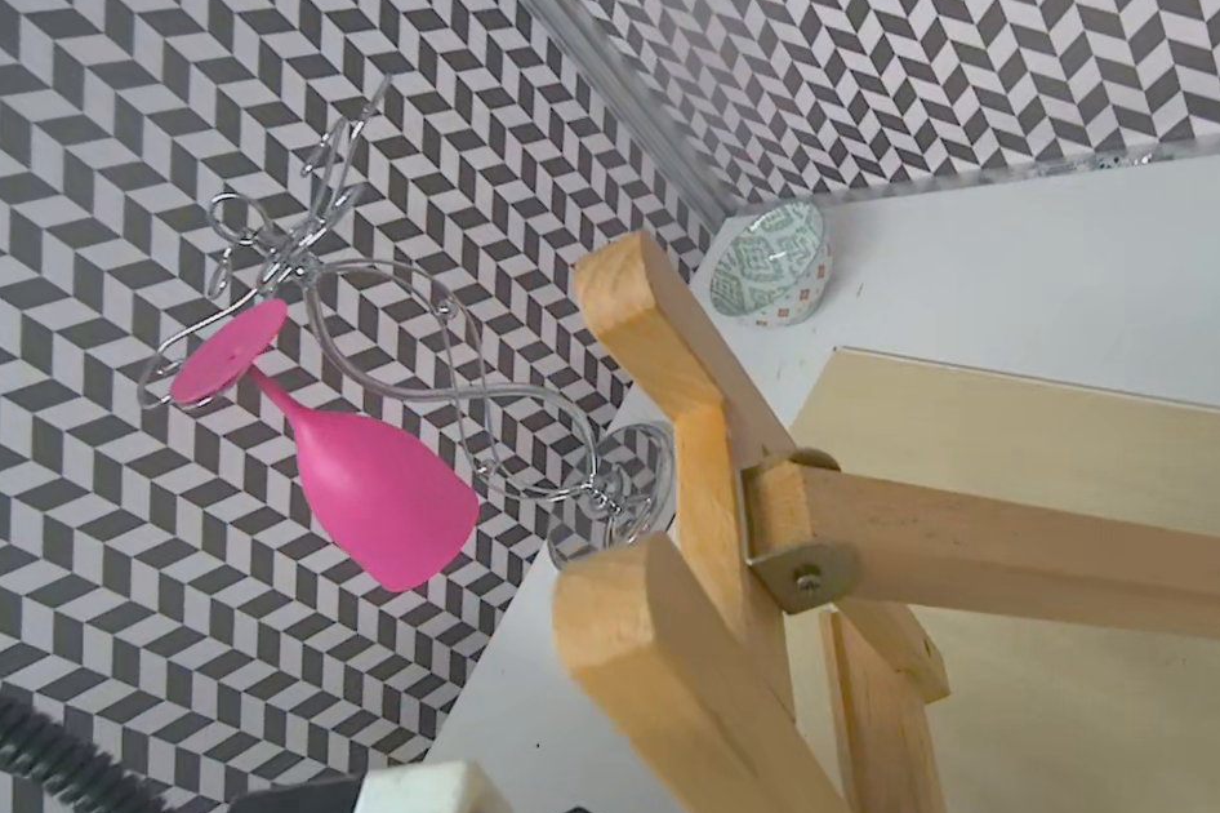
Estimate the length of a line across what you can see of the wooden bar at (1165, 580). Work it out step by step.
Real size ≈ 2.2 cm
Edges: (1157, 631), (1174, 531)
Size in pixels = √((1174 − 1157)² + (631 − 531)²) = 101 px
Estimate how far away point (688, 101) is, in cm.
82.8
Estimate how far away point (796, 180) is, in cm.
84.5
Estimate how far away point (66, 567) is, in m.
0.605
